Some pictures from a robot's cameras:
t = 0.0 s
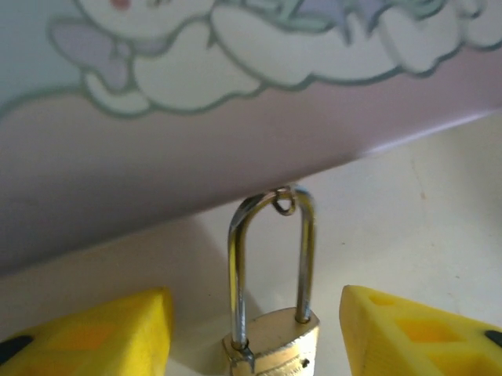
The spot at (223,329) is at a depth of 10 cm.
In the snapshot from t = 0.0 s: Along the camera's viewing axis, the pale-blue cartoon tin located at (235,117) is 3 cm out.
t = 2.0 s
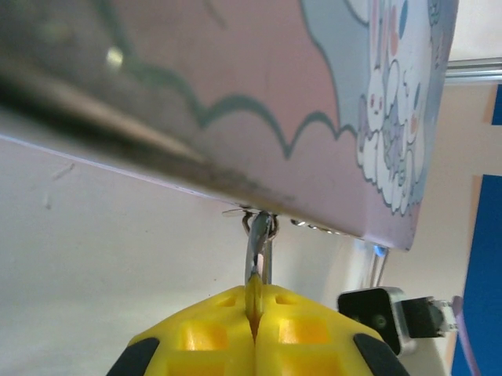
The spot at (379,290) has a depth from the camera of 20 cm.
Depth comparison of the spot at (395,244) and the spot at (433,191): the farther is the spot at (433,191).
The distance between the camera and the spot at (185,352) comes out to 6 cm.
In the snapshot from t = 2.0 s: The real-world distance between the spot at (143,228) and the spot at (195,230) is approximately 3 cm.
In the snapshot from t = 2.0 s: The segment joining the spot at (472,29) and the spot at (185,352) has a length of 78 cm.
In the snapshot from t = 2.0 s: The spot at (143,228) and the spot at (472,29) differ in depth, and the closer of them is the spot at (143,228).
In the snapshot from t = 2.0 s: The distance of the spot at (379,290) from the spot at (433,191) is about 53 cm.
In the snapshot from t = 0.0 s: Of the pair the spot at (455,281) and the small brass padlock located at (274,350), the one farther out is the spot at (455,281).
